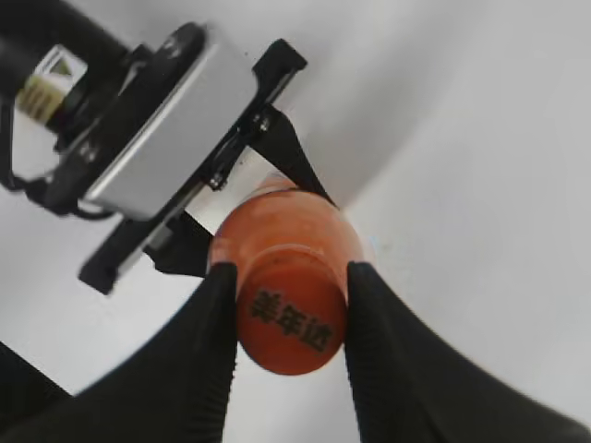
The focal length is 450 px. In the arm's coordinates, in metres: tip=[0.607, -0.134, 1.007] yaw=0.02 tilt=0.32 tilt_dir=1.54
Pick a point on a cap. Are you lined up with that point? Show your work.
Cap: at (290, 317)
Going straight down, the gripper lands at: (293, 299)
Gap right in the image ≈ -0.001 m
Gap up in the image ≈ -0.002 m
Image right, in the arm's axes = (cos(yaw), sin(yaw)) = (cos(0.02), sin(0.02)) = (1.000, 0.020)
Image up, in the arm's axes = (-sin(yaw), cos(yaw)) = (-0.020, 1.000)
Move = gap right × image right + gap up × image up = -0.001 × (1.000, 0.020) + (-0.002) × (-0.020, 1.000) = (-0.001, -0.002) m
Target = tip + move = (0.607, -0.134) + (-0.001, -0.002) = (0.606, -0.136) m
Length of the move = √((-0.001)² + (-0.002)²) = 0.002 m
Lined up (within 0.02 m)? 0.002 < 0.02, so yes
